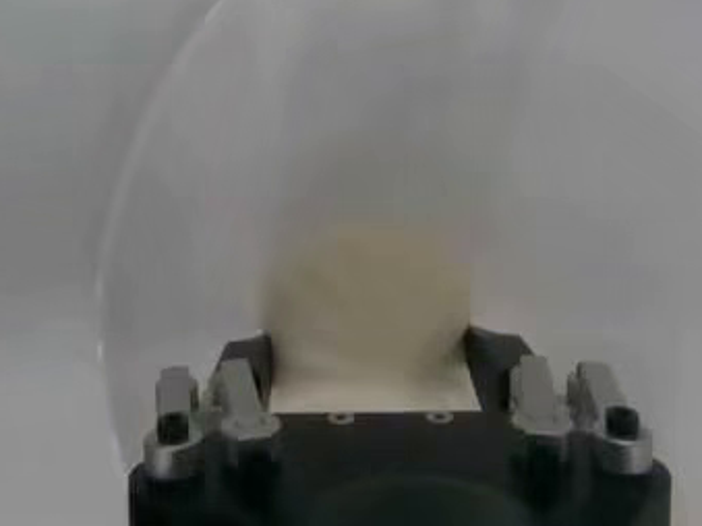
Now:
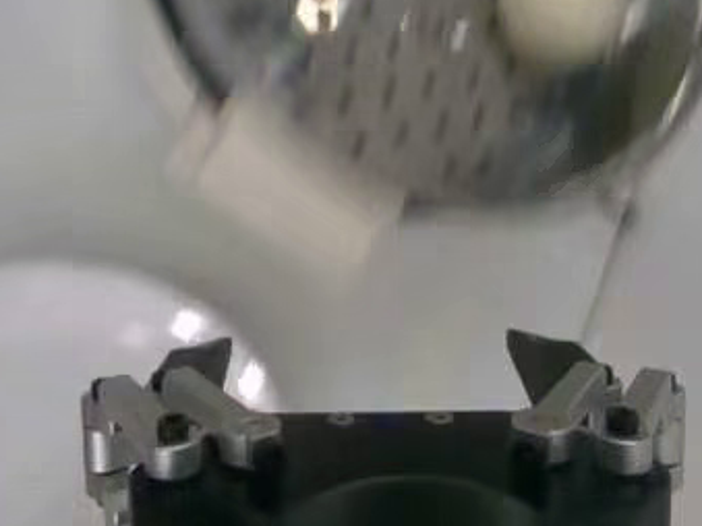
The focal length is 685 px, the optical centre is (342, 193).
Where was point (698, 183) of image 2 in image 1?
out of view
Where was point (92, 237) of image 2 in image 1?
out of view
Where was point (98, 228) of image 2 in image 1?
out of view
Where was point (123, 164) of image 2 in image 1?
out of view
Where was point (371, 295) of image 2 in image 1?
out of view
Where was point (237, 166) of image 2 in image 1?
out of view
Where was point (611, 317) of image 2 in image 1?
out of view
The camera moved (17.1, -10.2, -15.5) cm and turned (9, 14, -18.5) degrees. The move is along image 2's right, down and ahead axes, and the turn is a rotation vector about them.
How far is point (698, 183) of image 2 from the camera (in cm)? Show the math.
In image 1: out of view, so can't triangulate
Estimated depth ≈ 56.6 cm
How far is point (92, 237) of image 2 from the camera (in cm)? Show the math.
In image 1: out of view, so can't triangulate
Estimated depth ≈ 42.8 cm
